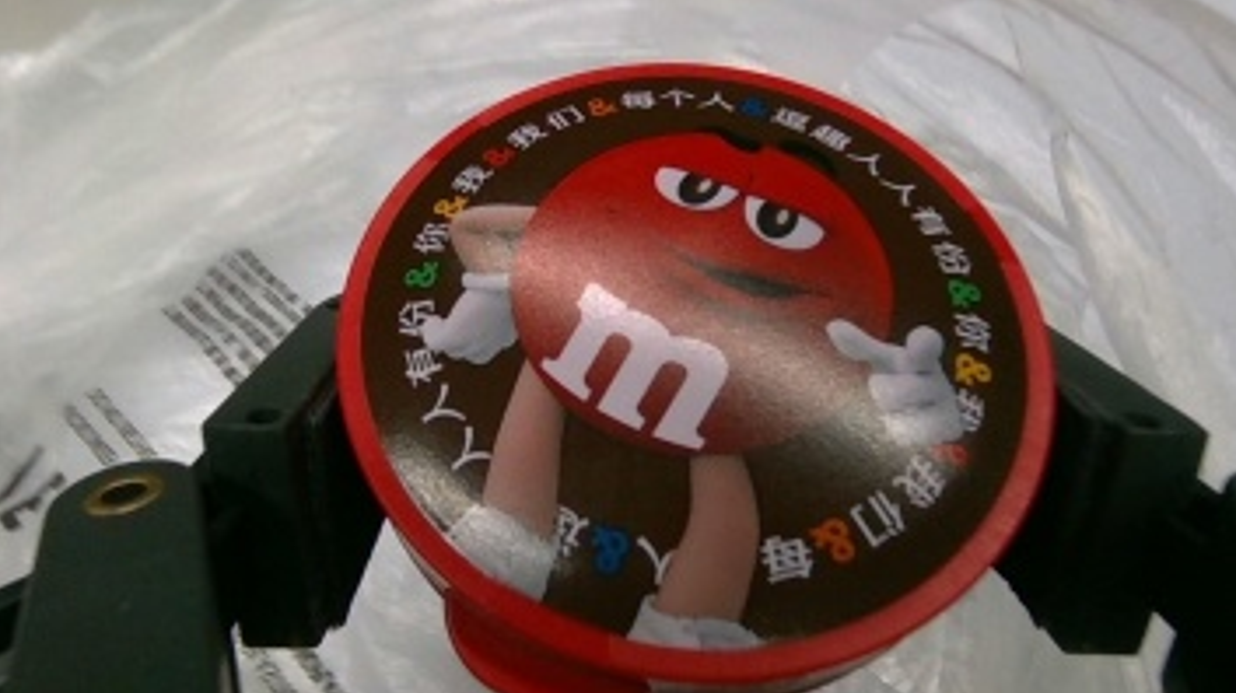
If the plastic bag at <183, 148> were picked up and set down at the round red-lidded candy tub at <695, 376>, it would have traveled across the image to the right.
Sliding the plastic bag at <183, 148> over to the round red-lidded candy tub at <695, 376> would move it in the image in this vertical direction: down.
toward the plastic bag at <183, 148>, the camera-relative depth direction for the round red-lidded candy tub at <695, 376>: farther
